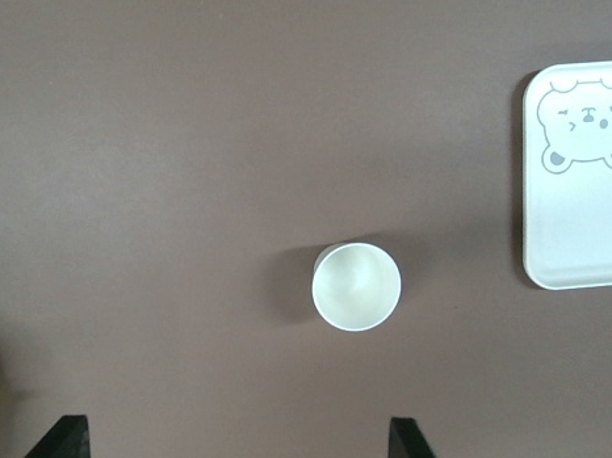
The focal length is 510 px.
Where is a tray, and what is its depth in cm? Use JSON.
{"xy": [603, 122], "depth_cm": 50.2}
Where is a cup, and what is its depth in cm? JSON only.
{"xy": [355, 273], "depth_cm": 52.0}
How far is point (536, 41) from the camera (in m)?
0.492
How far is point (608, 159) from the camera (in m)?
0.507
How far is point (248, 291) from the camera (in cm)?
52.4
